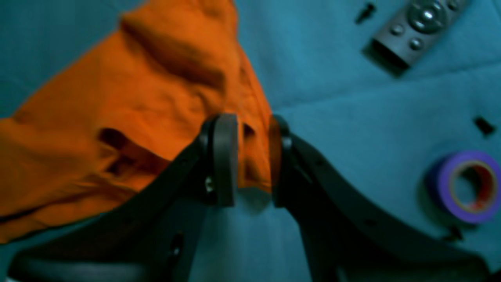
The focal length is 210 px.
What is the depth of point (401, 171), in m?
0.174
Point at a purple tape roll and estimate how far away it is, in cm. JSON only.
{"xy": [474, 212], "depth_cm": 15.1}
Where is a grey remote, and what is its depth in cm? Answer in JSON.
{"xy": [408, 35], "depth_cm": 16.8}
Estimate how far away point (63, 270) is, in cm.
4.1
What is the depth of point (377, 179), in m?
0.176
